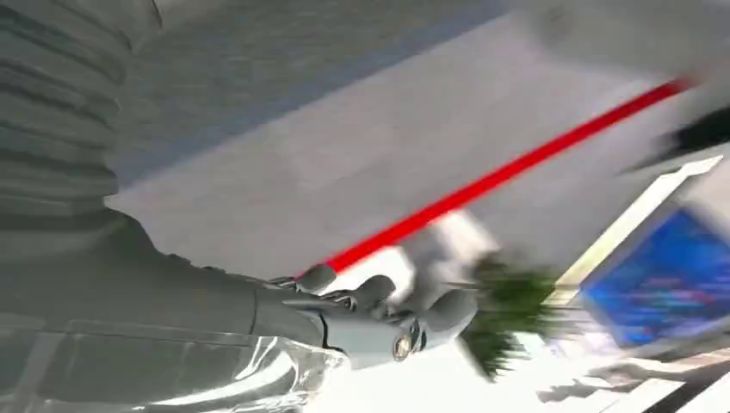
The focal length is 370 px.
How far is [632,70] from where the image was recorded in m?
0.80
